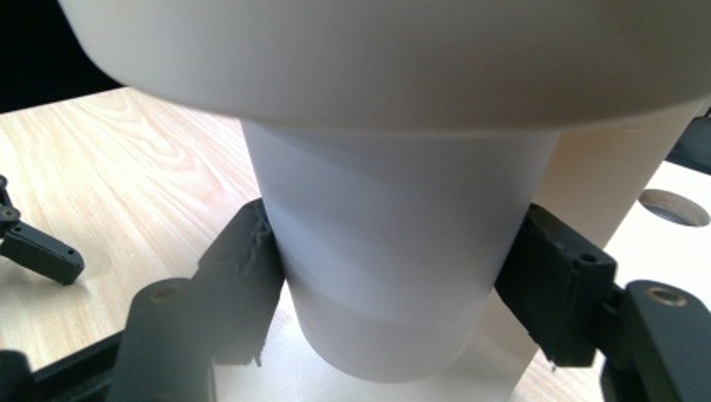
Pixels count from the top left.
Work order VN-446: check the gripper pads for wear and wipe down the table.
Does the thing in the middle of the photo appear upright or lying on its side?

Upright

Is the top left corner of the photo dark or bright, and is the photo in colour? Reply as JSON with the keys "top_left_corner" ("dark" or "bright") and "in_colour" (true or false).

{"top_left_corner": "dark", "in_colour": true}

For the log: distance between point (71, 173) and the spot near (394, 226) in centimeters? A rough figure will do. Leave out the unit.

36

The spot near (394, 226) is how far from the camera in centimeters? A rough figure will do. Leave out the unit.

6

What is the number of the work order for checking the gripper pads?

The work order number is VN-446.

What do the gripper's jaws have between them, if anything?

The jaws are holding a white, tapered object that looks like a cup.

